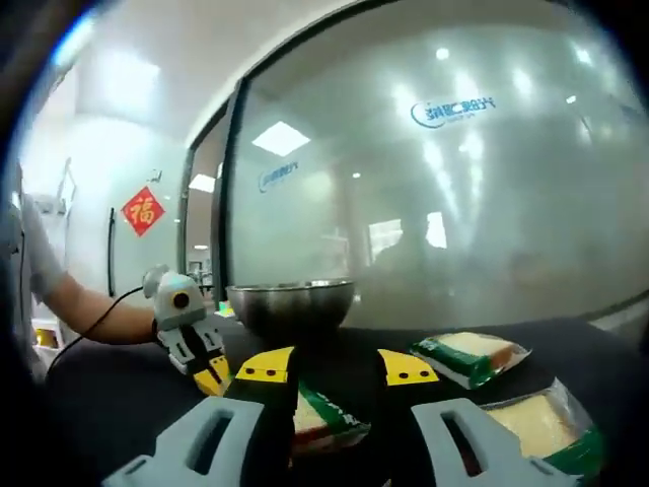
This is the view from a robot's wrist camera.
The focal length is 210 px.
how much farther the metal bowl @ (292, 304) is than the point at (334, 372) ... 6.6 cm
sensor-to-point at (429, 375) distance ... 7.2 cm
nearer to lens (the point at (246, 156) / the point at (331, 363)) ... The point at (331, 363)
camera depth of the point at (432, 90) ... 43.6 cm
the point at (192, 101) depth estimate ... 125.8 cm
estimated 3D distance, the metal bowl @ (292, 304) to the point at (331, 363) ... 11.3 cm
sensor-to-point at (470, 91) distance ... 37.3 cm
